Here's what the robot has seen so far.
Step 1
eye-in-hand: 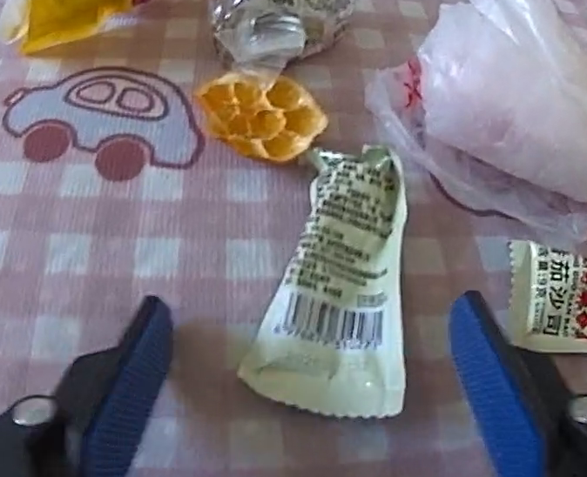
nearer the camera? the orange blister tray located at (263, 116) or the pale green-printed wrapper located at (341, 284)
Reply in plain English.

Of the orange blister tray located at (263, 116) and the pale green-printed wrapper located at (341, 284), nearest the camera position is the pale green-printed wrapper.

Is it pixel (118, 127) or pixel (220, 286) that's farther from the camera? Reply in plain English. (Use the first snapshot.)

Depth comparison of pixel (118, 127) and pixel (220, 286): the farther is pixel (118, 127).

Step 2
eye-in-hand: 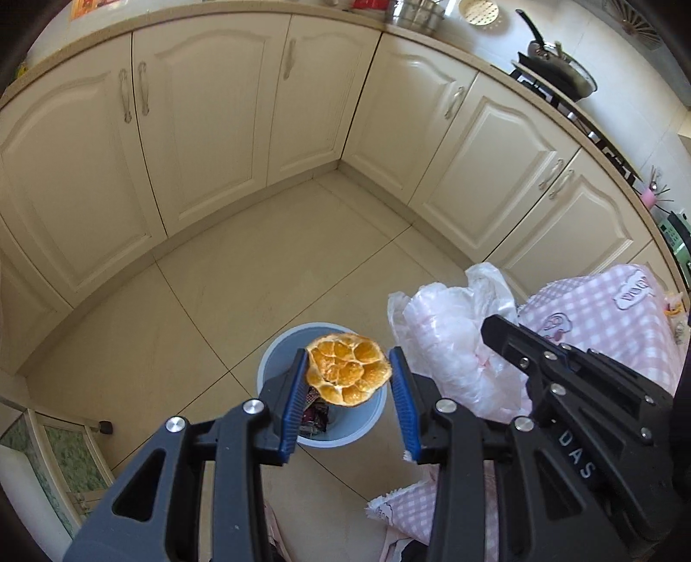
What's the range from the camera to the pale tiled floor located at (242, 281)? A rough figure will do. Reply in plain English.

The range from the camera to the pale tiled floor located at (242, 281) is 32 in.

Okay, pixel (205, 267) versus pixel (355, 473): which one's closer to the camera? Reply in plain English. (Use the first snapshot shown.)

From the camera's viewpoint, the closer of pixel (205, 267) and pixel (355, 473) is pixel (355, 473).

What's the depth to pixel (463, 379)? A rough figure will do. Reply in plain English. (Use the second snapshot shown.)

Pixel (463, 379) has a depth from the camera of 5 in.

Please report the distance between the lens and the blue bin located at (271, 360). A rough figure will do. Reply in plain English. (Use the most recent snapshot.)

Seen from the camera, the blue bin located at (271, 360) lies at a depth of 19 in.

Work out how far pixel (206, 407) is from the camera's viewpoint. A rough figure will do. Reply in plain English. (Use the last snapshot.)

Looking through the camera, pixel (206, 407) is about 23 in away.

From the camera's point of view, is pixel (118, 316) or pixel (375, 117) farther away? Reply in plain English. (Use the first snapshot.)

Given pixel (375, 117) and pixel (118, 316), the farther one from the lens is pixel (375, 117).

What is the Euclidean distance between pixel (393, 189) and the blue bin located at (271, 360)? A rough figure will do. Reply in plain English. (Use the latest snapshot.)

A string stretched from pixel (393, 189) to the blue bin located at (271, 360) would measure 36 in.

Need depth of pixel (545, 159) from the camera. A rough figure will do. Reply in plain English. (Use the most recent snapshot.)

Pixel (545, 159) sits 23 in from the camera.

